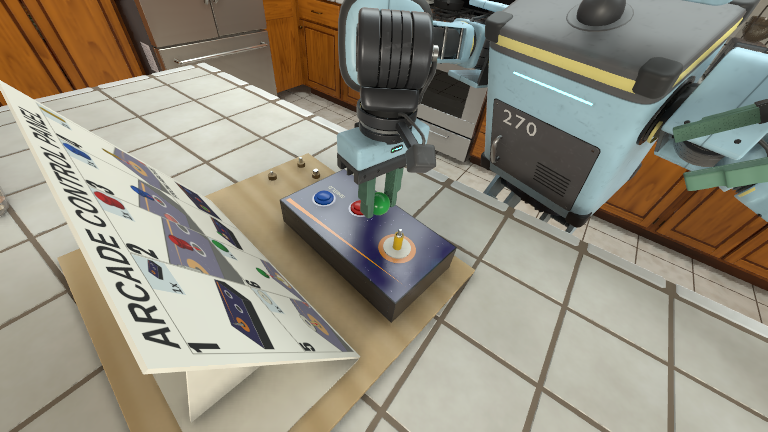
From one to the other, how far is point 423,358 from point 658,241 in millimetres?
2370

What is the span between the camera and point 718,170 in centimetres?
31.6

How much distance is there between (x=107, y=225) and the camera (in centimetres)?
22.7

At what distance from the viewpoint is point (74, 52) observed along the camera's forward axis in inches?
66.29

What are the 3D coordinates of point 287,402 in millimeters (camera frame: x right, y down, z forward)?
(-115, 222, 363)

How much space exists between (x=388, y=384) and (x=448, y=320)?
0.133 metres

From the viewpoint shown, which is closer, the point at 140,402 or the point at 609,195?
the point at 140,402

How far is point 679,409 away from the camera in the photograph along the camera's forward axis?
1.342ft

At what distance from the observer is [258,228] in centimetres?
55.9

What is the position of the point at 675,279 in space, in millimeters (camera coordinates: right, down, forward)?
(1733, 378, 1809)

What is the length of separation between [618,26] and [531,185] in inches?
15.92

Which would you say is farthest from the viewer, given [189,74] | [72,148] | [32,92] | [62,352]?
[32,92]

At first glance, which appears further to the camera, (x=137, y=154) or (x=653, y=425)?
(x=137, y=154)

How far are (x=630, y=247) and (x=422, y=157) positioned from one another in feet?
7.553

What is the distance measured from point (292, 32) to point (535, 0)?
8.902ft

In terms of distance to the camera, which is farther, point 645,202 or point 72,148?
point 645,202

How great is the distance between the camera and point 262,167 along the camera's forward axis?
70.6 cm

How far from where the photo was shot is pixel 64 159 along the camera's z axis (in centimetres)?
27.3

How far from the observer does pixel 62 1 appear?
1565 millimetres

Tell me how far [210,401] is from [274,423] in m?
0.077

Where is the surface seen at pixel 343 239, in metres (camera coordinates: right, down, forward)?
(-0.065, 0.037, 0.485)

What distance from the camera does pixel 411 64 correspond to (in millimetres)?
286

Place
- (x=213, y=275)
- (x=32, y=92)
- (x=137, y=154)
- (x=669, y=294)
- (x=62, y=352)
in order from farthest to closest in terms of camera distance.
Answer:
(x=32, y=92) > (x=137, y=154) > (x=669, y=294) > (x=62, y=352) > (x=213, y=275)
